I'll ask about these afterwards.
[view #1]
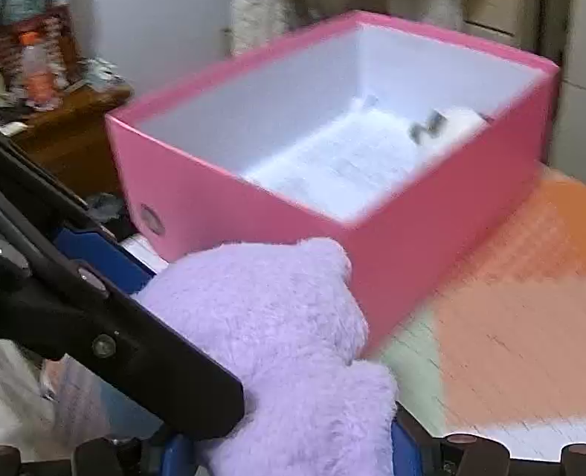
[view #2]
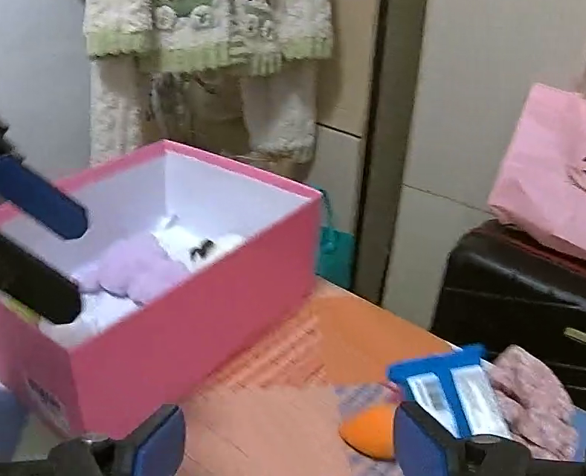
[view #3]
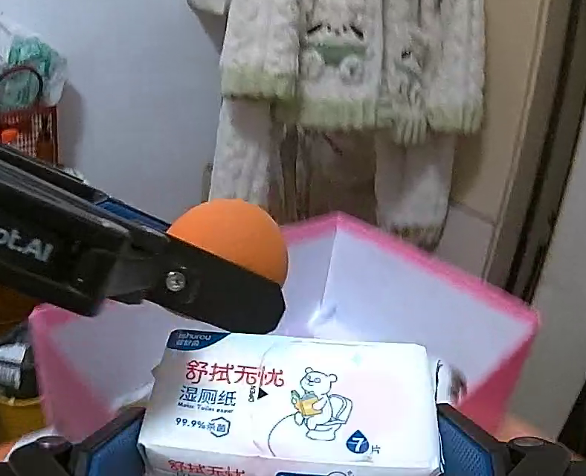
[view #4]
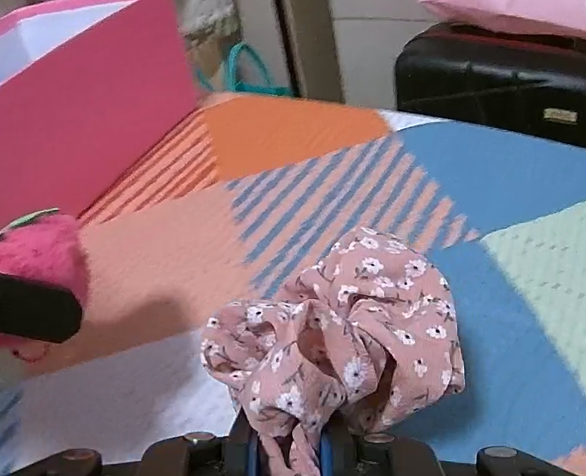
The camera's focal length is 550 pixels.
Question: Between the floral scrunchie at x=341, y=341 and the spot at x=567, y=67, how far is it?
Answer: 754 millimeters.

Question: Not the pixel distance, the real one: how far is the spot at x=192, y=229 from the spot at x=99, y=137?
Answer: 101 millimeters.

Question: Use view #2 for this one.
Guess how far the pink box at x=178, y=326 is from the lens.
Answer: 370 millimeters.

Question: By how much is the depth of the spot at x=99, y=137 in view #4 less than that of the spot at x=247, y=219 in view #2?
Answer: 200 millimeters.

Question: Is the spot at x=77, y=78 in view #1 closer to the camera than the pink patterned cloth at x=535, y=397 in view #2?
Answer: Nope.

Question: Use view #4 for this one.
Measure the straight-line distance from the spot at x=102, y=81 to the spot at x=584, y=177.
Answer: 310 millimeters.

